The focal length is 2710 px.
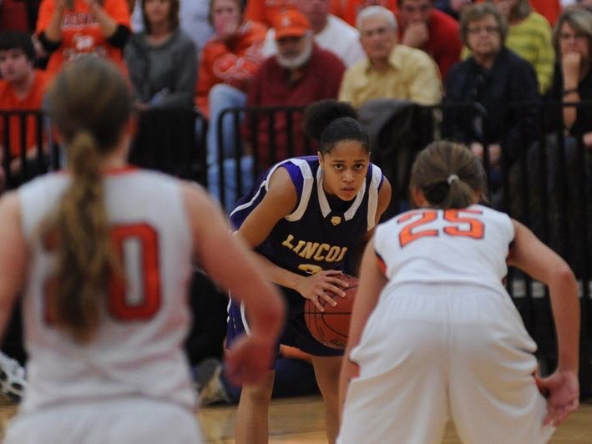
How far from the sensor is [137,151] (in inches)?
736

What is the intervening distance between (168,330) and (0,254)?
0.43 metres

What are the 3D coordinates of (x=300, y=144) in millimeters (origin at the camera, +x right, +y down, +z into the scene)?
(28, -524, 18391)

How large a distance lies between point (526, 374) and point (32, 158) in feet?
35.7

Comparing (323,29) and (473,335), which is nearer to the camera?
(473,335)

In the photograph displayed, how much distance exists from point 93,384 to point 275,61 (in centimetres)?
1307

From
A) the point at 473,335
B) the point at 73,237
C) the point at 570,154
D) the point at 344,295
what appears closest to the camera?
the point at 73,237

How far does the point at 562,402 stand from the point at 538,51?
10.7 metres

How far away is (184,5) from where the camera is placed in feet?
71.1

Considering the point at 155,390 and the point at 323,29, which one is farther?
the point at 323,29

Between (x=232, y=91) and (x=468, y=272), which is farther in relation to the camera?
(x=232, y=91)

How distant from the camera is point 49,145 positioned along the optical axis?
18.8m

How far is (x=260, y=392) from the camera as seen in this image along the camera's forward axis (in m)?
11.9

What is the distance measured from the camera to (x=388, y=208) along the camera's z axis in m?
17.8

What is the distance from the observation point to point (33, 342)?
6.07m

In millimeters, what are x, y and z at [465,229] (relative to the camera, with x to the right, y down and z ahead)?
(529, 22, 8452)

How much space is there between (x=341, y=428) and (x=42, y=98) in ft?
37.7

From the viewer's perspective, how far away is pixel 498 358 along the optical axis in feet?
27.0

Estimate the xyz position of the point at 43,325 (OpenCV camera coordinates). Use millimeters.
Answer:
(-563, 229, 6028)

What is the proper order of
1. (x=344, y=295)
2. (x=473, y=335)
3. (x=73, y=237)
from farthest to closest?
(x=344, y=295) → (x=473, y=335) → (x=73, y=237)

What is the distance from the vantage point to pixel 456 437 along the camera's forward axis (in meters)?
14.9

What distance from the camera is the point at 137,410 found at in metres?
5.98

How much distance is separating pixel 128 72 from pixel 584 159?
4.16 meters
